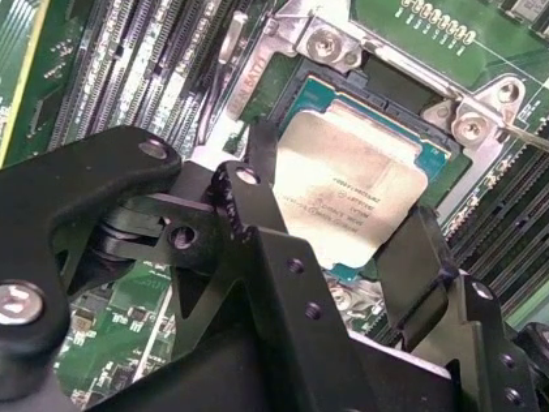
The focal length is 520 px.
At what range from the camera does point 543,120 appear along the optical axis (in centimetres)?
14.3

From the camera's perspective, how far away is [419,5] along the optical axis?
129mm

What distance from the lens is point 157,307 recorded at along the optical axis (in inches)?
7.28

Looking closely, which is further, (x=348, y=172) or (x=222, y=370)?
(x=348, y=172)

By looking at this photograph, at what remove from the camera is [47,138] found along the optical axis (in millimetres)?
143

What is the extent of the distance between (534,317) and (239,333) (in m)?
0.143

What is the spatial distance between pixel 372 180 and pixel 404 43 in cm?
3.8

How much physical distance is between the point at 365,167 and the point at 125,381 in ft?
0.430

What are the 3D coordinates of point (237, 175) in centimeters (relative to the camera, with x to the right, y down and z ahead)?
(-0.8, -0.7, 11.1)

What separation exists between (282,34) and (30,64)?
6.0cm

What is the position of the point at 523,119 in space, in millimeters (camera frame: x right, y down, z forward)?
(71, -25, 144)

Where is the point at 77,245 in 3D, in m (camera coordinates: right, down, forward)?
(-0.034, 0.007, 0.091)

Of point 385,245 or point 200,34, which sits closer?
point 200,34

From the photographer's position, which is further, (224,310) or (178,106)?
(178,106)

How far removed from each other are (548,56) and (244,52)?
81mm

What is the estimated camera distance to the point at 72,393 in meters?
0.210

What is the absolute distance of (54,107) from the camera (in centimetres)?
13.7

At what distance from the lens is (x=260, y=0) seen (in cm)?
12.9

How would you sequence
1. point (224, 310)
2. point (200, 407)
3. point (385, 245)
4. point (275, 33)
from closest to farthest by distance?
point (200, 407)
point (224, 310)
point (275, 33)
point (385, 245)

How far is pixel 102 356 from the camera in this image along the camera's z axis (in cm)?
19.9

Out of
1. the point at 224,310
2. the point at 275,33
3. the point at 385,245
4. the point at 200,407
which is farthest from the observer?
the point at 385,245

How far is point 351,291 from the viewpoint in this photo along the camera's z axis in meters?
0.172

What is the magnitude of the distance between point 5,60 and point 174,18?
0.048 m
